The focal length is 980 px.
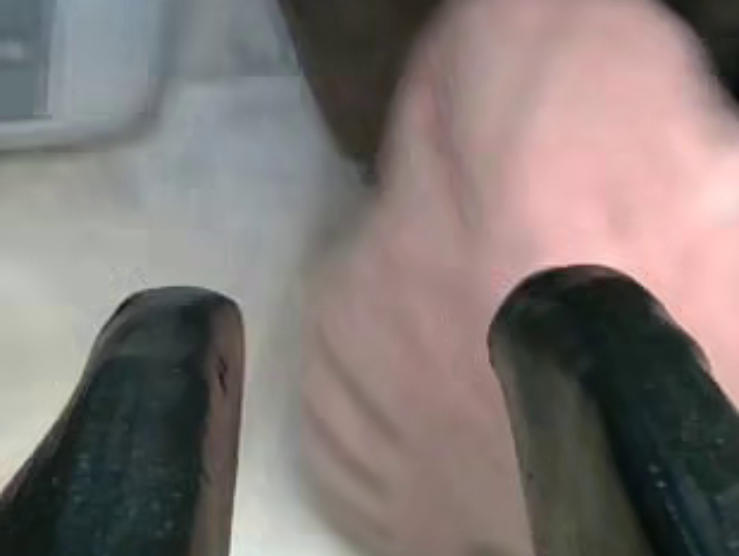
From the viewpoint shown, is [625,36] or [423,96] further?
[423,96]

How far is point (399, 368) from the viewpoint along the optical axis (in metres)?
0.417

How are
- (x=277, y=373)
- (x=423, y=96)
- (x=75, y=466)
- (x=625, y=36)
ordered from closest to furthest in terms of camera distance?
1. (x=75, y=466)
2. (x=625, y=36)
3. (x=423, y=96)
4. (x=277, y=373)

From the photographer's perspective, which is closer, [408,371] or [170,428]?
[170,428]

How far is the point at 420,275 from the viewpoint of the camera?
388mm

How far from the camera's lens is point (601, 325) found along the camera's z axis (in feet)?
0.285

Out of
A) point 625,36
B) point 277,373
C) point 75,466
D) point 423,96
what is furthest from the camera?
point 277,373

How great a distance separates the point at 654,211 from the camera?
0.338m

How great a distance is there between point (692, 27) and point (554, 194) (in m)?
0.078

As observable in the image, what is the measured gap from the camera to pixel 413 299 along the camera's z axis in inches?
15.51

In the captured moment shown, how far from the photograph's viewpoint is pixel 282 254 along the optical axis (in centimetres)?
63.7

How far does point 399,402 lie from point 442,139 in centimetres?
12.1

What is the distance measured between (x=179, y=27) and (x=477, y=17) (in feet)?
1.286

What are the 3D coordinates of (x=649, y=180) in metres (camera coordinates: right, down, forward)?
(0.095, -0.034, 0.337)

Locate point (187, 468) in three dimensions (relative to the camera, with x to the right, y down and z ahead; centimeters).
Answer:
(-1.2, 1.3, 6.4)

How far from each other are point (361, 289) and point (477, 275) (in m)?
0.081

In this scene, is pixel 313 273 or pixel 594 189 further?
pixel 313 273

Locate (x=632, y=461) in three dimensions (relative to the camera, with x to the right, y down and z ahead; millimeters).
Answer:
(18, 13, 69)

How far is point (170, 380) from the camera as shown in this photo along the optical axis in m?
0.072

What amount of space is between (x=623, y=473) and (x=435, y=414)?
34.8cm

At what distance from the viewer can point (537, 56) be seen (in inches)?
13.41

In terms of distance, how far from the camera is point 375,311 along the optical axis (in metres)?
0.420

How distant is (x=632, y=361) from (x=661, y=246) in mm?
271
